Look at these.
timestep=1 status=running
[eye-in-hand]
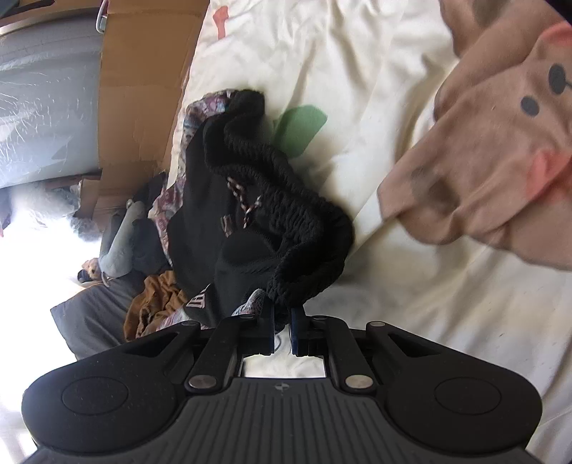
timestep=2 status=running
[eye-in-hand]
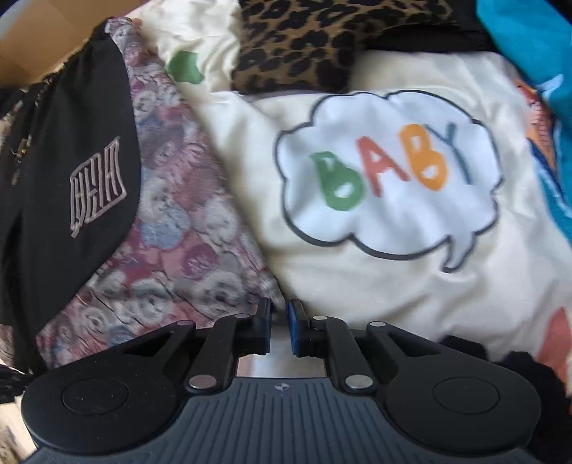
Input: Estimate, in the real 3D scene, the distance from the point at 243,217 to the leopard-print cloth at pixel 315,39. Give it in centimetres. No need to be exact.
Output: Best guess: 15 cm.
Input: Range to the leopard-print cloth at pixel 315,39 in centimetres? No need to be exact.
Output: 16 cm, roughly.
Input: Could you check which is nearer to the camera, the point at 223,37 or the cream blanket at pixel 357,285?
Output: The nearer one is the cream blanket at pixel 357,285.
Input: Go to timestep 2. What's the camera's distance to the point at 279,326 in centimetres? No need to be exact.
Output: I'd say 14 cm.
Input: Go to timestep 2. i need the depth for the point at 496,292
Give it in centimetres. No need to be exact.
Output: Looks like 14 cm.
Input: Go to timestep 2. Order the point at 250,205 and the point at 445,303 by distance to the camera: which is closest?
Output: Closer: the point at 445,303
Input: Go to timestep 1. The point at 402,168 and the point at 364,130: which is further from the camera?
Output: The point at 364,130, I'd say.
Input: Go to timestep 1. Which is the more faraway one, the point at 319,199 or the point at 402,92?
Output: The point at 319,199 is further.
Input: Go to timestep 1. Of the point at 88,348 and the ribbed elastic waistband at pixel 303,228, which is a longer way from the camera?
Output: It would be the point at 88,348.
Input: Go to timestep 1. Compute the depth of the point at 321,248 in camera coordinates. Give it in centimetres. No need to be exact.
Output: The point at 321,248 sits about 16 cm away.
